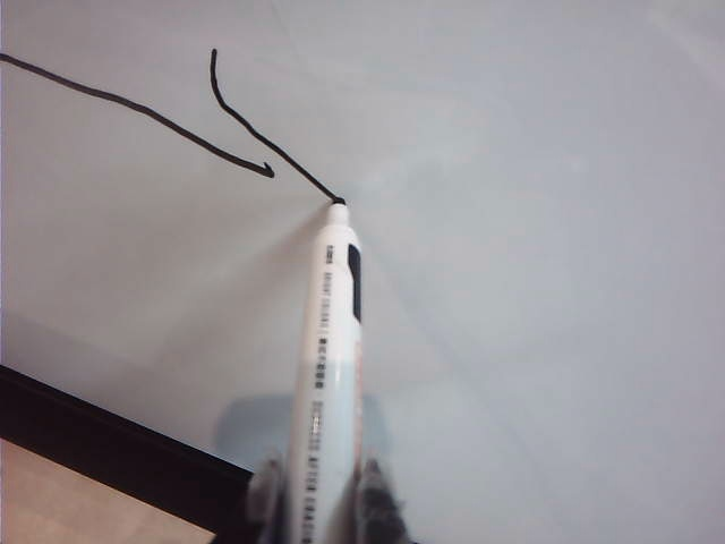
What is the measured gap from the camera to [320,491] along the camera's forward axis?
0.085 m

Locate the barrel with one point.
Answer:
(330,375)
